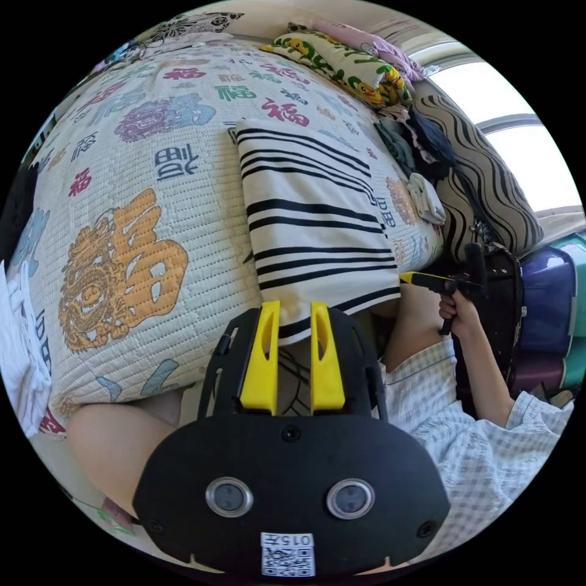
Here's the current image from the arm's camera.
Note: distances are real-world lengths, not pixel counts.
The straight-line distance between the point at <176, 340> and the point at <423, 340> is 478 mm.
The z-distance from the camera to the point at <347, 370> is 72 mm.
From the viewpoint of this photo, the point at <308, 149> is 227 mm away.
The point at <168, 340> lies at roughly 165 mm from the camera.
